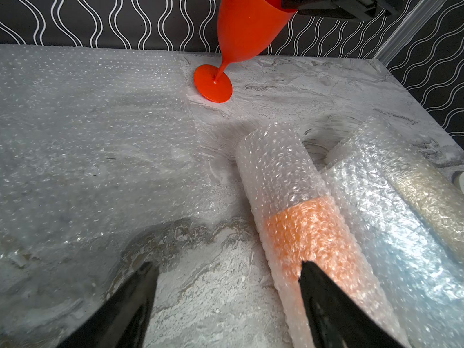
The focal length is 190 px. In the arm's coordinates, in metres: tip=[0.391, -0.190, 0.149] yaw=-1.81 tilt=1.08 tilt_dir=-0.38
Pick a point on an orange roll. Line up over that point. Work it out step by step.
Orange roll: pixel (303, 223)
Spot straight below the gripper: (199, 292)
Offset right in the picture ~ 0.084 m
Offset up in the picture ~ 0.048 m
Picture right, in the arm's axes = (cos(yaw), sin(yaw)) = (cos(-1.81), sin(-1.81)) = (-0.237, -0.972)
Picture up, in the arm's axes = (-sin(yaw), cos(yaw)) = (0.972, -0.237)
Move = offset right * picture right + offset up * picture up = 0.084 * (-0.237, -0.972) + 0.048 * (0.972, -0.237) = (0.027, -0.093) m
Target = tip + move = (0.391, -0.190) + (0.027, -0.093) = (0.418, -0.283) m
Distance to move = sqrt(0.027**2 + (-0.093)**2) = 0.097 m
Lined up before moving (within 0.02 m)? 0.097 >= 0.02, so no
